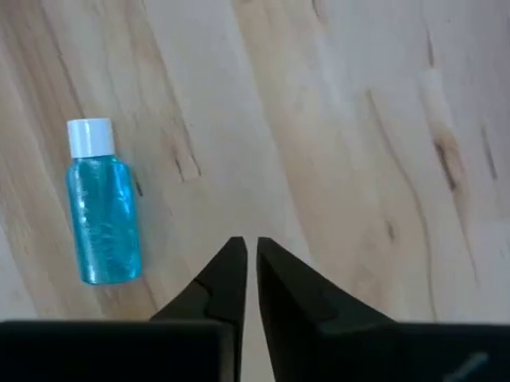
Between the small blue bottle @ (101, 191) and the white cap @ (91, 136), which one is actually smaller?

The white cap.

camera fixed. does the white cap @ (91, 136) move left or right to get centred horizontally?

Right.

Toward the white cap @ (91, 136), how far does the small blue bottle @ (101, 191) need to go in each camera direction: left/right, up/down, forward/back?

Left: 3 mm, up: 29 mm, back: 5 mm.

